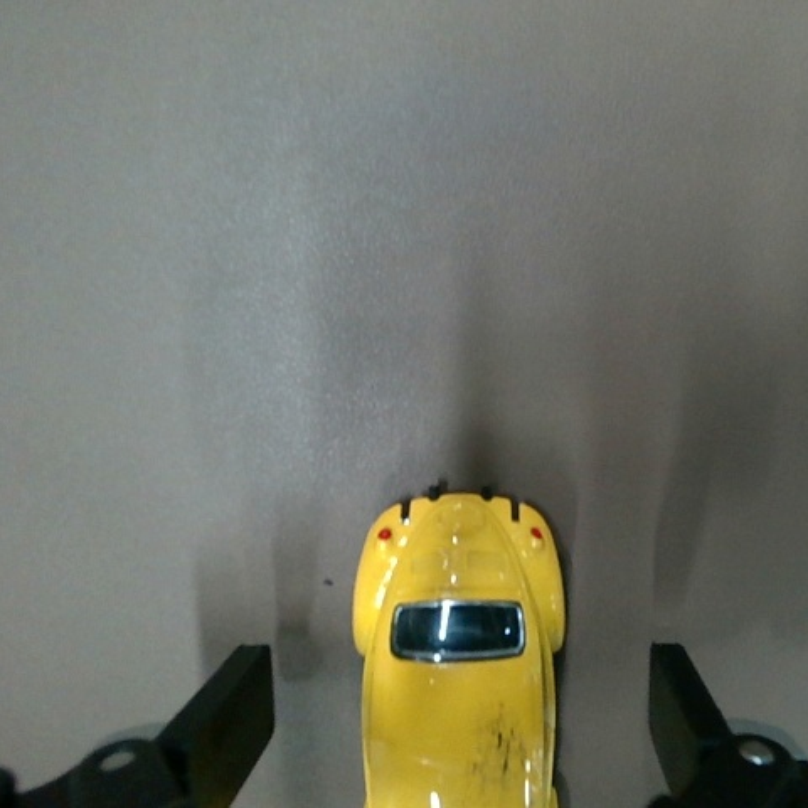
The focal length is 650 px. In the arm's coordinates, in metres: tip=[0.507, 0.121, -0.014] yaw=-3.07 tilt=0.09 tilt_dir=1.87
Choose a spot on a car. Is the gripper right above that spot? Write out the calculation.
Car: pixel (457, 650)
Where the gripper would land: (462, 657)
Error right in the image ≈ 0.002 m
Error up in the image ≈ 0.024 m
Image right, in the arm's axes = (cos(yaw), sin(yaw)) = (cos(-3.07), sin(-3.07)) = (-0.997, -0.072)
Image up, in the arm's axes = (-sin(yaw), cos(yaw)) = (0.072, -0.997)
Move = error right * image right + error up * image up = 0.002 * (-0.997, -0.072) + 0.024 * (0.072, -0.997) = (0.000, -0.024) m
Target = tip + move = (0.507, 0.121) + (0.000, -0.024) = (0.507, 0.097) m
Distance to move = sqrt(0.000^2 + (-0.024)^2) = 0.024 m
Lined up (within 0.02 m)? 0.024 >= 0.02, so no
